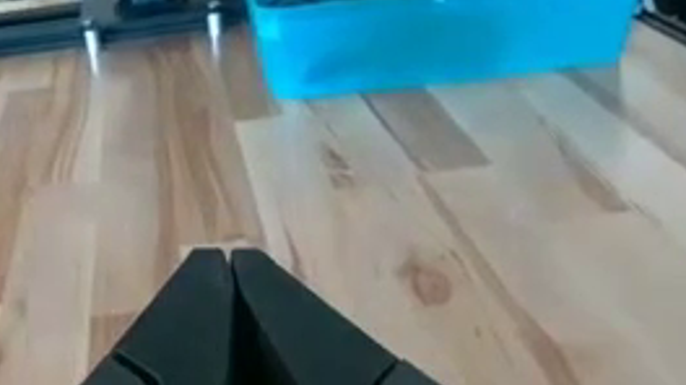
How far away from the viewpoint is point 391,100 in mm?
586

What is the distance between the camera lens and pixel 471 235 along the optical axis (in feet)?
1.429

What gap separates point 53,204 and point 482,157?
24.9cm

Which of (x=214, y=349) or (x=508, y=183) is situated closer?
(x=214, y=349)

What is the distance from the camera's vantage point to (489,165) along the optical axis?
49.8 centimetres

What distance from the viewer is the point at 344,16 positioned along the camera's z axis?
56.4 centimetres

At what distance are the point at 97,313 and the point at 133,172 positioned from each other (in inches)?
5.59

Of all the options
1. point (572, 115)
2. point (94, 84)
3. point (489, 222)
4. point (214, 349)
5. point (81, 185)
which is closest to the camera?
point (214, 349)

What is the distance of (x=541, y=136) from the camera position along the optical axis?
1.733 feet

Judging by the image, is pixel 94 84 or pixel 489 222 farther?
pixel 94 84

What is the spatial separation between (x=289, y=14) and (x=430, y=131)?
11.8 cm

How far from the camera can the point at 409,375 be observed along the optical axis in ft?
0.247

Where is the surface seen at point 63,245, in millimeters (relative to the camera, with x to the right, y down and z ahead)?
(-149, 29, 434)

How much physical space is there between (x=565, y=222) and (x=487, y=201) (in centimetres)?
4.0

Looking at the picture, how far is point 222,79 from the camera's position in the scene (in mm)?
636

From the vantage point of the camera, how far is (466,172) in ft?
1.616

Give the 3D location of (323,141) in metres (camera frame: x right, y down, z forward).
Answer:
(-0.014, -0.032, 0.532)

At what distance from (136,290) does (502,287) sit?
0.549 ft

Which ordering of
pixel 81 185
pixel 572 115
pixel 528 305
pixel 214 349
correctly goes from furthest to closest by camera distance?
1. pixel 572 115
2. pixel 81 185
3. pixel 528 305
4. pixel 214 349

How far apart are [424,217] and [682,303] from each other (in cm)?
12.1

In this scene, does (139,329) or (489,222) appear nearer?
(139,329)

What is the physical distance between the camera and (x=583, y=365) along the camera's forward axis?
0.354 meters

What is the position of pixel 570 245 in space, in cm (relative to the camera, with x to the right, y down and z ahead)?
(10.3, 2.4, 42.7)
